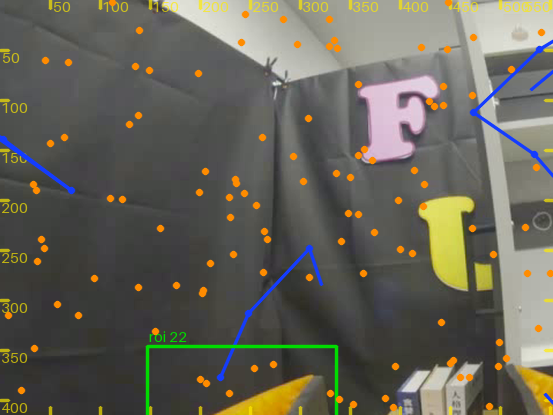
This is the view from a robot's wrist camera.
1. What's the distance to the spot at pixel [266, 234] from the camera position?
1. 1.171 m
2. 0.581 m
1
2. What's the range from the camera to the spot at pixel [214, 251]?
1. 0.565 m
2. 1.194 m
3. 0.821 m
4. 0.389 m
2
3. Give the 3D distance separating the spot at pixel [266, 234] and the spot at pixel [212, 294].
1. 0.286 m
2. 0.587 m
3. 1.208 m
1
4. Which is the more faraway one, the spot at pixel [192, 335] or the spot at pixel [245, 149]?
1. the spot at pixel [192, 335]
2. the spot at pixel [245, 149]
2
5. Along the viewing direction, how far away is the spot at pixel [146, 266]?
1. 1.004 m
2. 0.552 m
1
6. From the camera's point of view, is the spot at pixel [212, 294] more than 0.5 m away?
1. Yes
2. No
1
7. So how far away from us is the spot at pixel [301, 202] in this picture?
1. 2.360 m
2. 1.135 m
2
